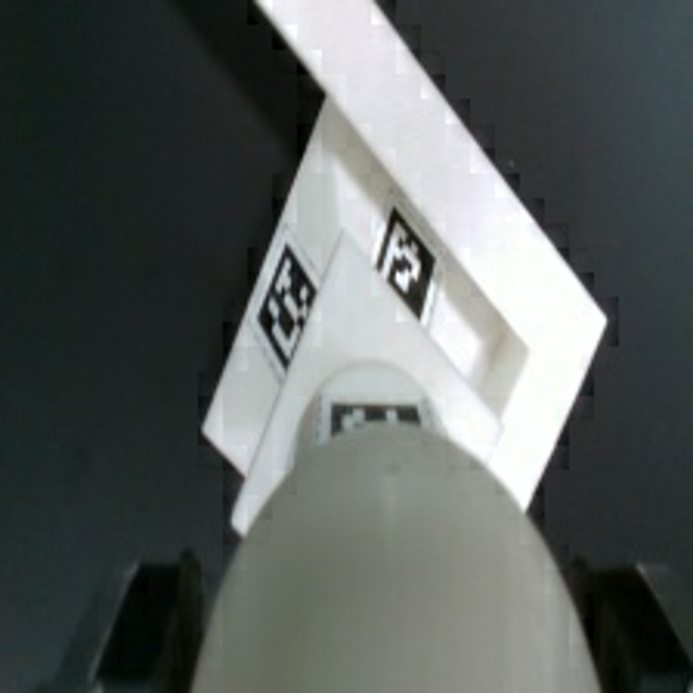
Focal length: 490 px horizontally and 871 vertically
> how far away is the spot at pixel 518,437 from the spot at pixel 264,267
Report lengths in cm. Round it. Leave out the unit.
10
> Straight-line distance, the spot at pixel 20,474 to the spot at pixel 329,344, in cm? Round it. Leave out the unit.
15
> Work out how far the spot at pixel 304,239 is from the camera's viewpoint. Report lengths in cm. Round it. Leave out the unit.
18
